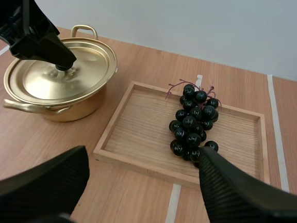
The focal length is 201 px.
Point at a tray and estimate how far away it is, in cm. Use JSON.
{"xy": [139, 130], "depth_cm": 34.0}
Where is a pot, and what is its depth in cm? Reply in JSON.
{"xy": [67, 105], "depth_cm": 28.9}
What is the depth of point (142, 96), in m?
0.389
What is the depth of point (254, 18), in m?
0.389
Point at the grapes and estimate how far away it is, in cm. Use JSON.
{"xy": [194, 123], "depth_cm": 29.3}
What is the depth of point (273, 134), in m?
0.369
